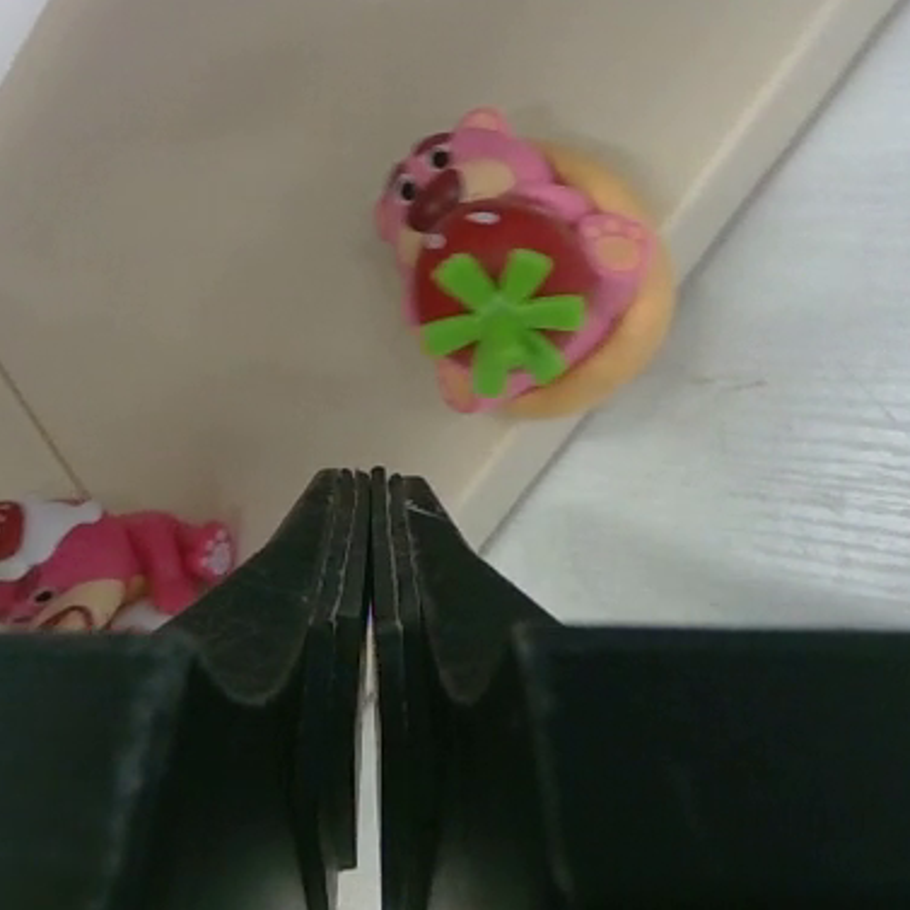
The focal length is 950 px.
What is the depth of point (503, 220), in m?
0.157
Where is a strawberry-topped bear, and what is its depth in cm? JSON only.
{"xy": [539, 293], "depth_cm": 15.5}
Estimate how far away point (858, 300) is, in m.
0.200
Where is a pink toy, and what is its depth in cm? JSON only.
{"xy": [56, 566], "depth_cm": 20.7}
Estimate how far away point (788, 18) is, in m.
0.191
